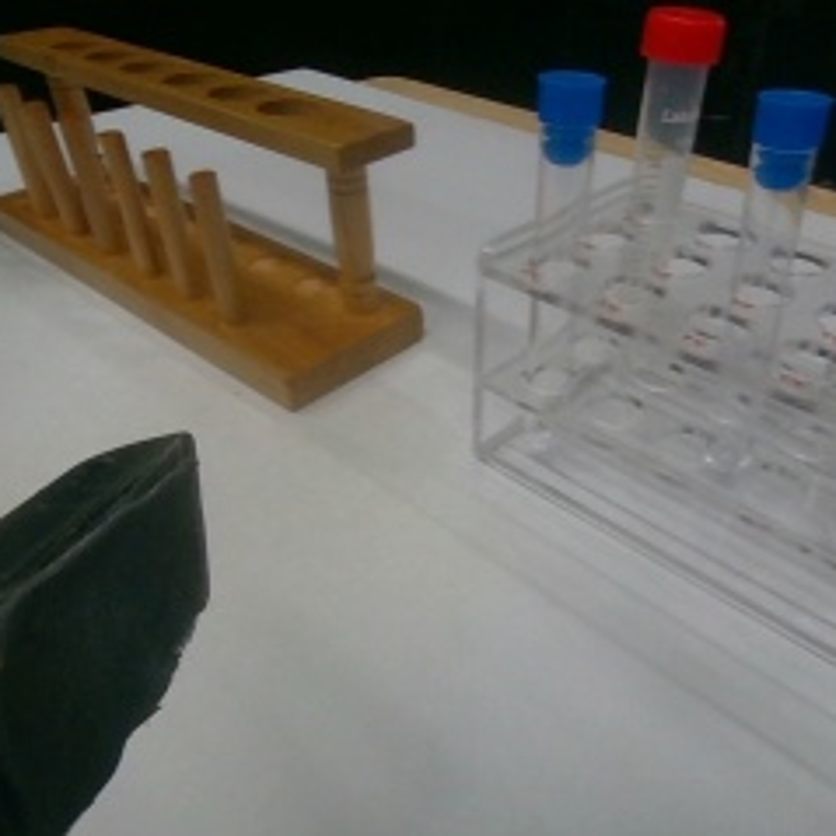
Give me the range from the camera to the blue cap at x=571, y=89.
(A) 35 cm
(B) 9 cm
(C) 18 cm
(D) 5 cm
C
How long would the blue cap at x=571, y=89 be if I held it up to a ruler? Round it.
2 cm
